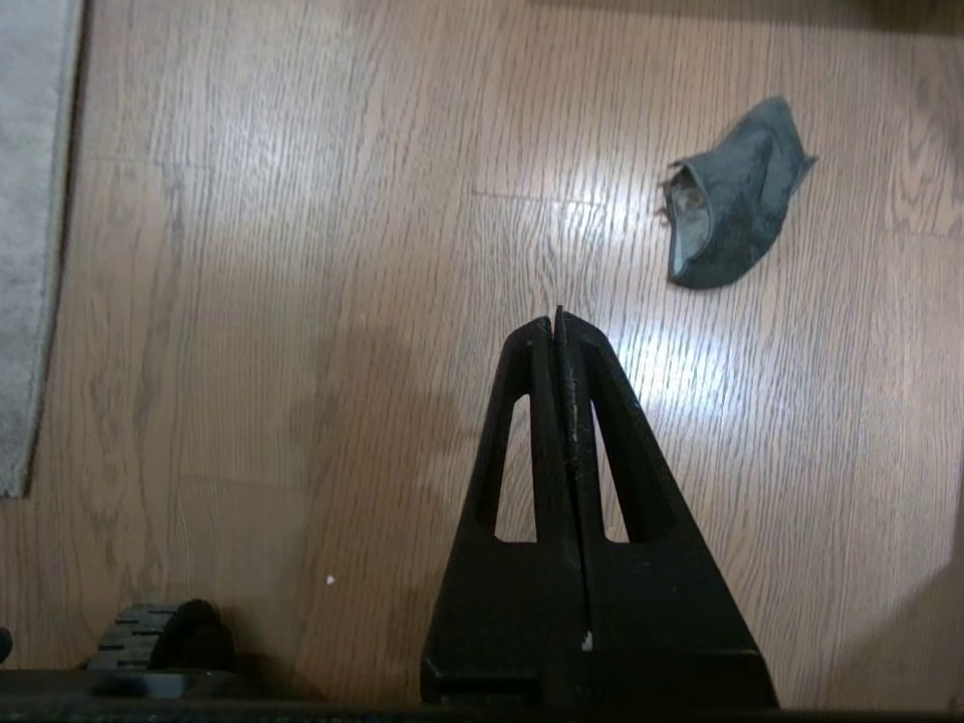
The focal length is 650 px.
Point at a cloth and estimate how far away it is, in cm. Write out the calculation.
Pixel: (734, 205)
Opposite edges: (669, 247), (804, 151)
Size in pixels = √((804 − 669)² + (247 − 151)²) = 166 px
Physical size ≈ 14.9 cm
Distance from the camera = focal length × physical size ÷ size in pixels = 650 × 14.9 ÷ 166 = 58.3 cm
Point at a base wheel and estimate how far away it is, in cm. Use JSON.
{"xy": [160, 634], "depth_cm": 51.7}
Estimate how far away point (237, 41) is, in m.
0.633
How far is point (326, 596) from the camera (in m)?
0.617
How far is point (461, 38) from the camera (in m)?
0.622
